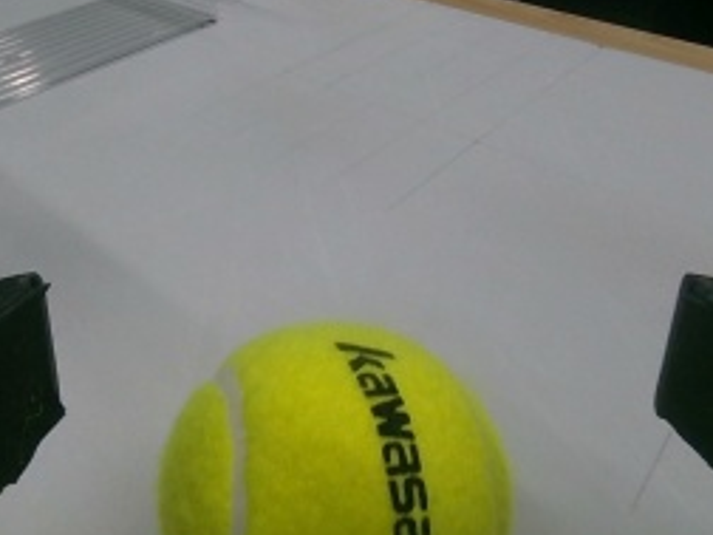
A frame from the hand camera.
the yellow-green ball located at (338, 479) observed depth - 8.8 centimeters
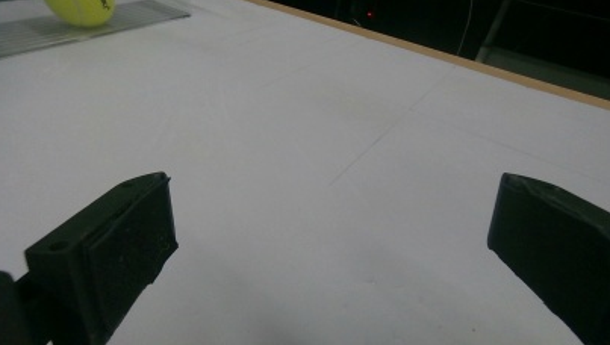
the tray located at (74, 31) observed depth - 34.7 centimeters
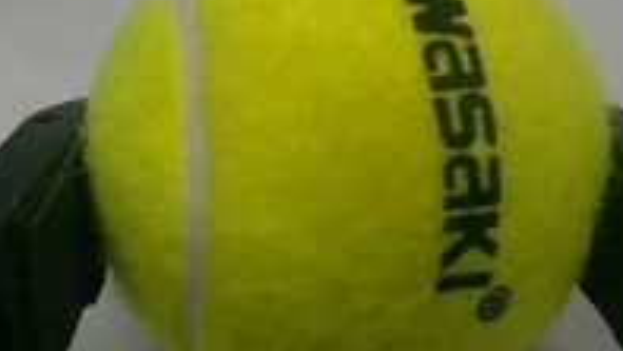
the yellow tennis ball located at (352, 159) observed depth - 6.3 centimeters
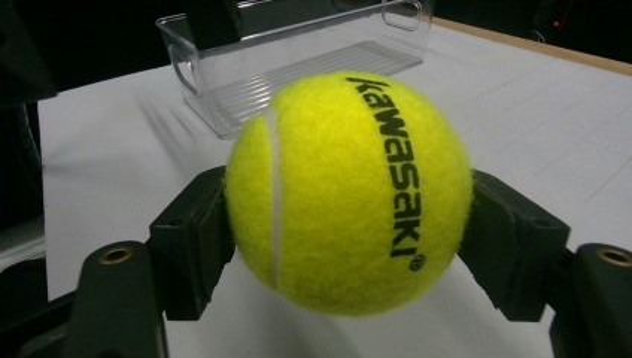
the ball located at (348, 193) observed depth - 6.2 centimeters
